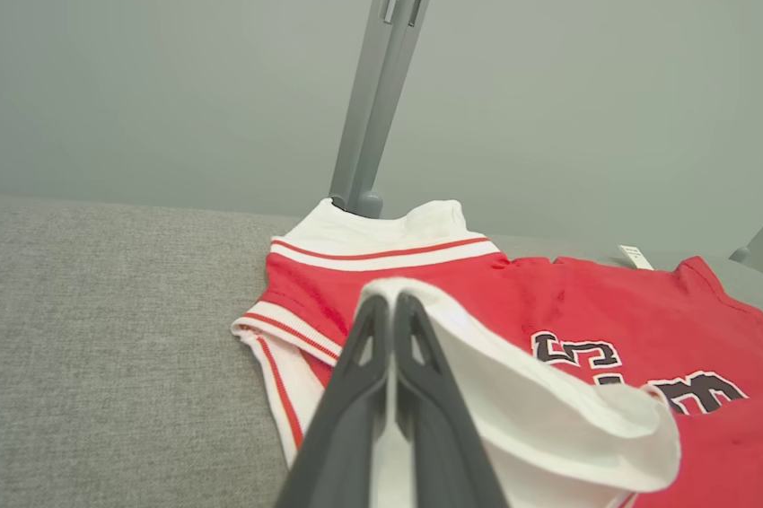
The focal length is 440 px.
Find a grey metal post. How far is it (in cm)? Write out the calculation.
Position in the image: (379, 94)
Opposite edges: (351, 85), (400, 96)
Apparent span = √((400 - 351)² + (96 - 85)²) = 50 px
Actual span ≈ 6.7 cm
Distance from the camera = focal length · actual span / apparent span = 440 · 6.7 / 50 = 59.0 cm
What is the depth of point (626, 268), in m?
0.370
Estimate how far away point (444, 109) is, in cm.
60.4
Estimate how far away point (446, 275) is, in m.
0.269
